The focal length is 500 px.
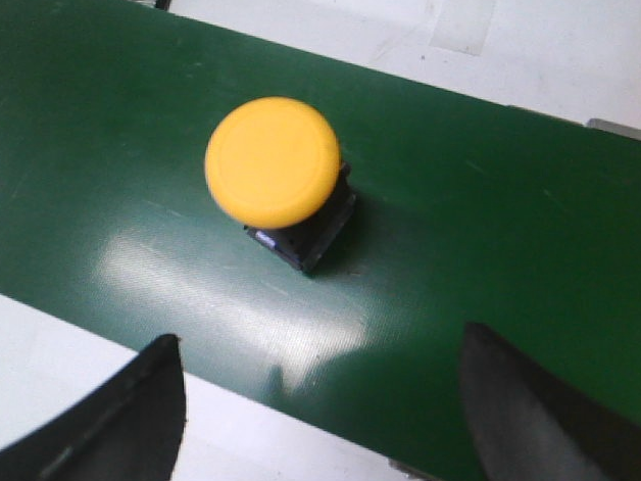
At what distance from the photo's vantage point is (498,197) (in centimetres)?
20.5

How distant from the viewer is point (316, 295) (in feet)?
0.667

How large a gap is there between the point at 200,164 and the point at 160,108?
3.4cm

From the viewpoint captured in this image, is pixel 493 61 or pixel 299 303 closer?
pixel 299 303

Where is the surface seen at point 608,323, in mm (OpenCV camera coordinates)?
(108, 31, 191)

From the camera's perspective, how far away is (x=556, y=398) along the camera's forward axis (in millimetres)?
82

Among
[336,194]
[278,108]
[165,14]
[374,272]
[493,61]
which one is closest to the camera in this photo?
[278,108]

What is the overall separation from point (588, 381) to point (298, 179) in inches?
5.31

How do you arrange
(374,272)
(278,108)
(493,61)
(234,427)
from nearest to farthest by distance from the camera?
(278,108) → (374,272) → (234,427) → (493,61)

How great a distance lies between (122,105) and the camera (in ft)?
0.756

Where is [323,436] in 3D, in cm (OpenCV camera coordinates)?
(0.1, 9.9, 25.9)

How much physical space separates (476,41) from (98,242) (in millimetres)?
235

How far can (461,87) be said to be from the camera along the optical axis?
289mm

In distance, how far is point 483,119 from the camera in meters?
0.212

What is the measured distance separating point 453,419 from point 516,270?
0.062m

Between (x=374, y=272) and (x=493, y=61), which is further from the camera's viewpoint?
(x=493, y=61)

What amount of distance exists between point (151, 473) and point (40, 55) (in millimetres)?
223

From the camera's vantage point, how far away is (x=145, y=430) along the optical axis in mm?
92

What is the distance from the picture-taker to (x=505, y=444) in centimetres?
9.3

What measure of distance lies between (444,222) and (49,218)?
0.170 m

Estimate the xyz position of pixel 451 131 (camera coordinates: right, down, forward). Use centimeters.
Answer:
(5.5, -4.6, 21.3)

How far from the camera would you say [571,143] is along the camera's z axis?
20.7 cm

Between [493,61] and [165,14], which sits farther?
[493,61]
